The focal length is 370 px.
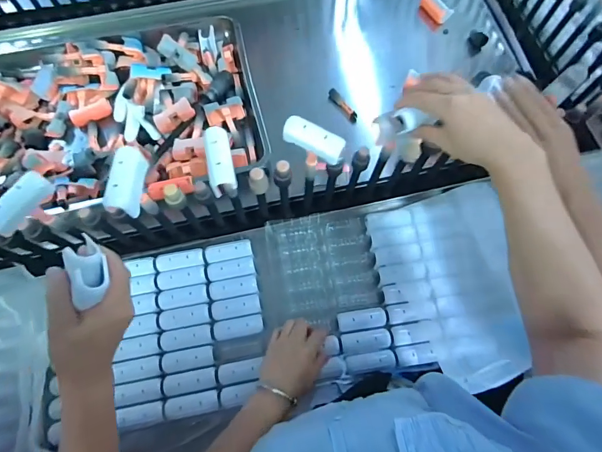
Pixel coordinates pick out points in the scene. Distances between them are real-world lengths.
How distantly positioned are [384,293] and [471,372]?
0.163 metres

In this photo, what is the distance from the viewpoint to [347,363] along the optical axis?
561 mm

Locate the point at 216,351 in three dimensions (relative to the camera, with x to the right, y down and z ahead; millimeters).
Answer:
(-129, 191, 562)

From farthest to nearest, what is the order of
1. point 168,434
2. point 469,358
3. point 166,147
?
point 166,147
point 168,434
point 469,358

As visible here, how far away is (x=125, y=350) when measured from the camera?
55.3 centimetres

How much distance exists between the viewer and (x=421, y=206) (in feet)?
2.124

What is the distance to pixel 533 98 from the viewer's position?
1.441ft

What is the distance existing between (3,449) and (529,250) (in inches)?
26.35

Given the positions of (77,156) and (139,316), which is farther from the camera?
(77,156)

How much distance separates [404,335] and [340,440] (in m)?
0.296

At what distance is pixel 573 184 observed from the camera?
0.434 m

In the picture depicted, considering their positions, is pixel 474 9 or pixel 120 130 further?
pixel 474 9

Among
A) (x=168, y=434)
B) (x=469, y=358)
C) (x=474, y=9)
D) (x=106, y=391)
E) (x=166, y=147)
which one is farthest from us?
(x=474, y=9)

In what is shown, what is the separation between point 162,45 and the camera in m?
0.735

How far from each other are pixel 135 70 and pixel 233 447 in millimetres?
669

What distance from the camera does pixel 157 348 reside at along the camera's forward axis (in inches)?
22.04

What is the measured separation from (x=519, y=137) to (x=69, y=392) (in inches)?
19.57

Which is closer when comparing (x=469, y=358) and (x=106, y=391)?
(x=106, y=391)

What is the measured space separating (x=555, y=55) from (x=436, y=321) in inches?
24.45

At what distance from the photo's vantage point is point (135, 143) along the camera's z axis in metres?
0.717

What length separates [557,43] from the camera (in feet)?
2.512

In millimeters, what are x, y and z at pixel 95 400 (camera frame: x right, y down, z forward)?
(-198, 168, 358)

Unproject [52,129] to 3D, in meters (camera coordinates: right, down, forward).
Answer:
(-0.488, -0.189, 0.729)
